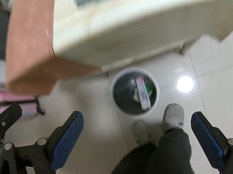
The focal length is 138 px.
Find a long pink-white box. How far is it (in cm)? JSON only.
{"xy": [144, 94], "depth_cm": 69.4}
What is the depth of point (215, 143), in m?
0.07
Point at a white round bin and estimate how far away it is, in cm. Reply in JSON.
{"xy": [116, 100], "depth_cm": 69.3}
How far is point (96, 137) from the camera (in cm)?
93.6
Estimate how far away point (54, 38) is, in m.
0.25
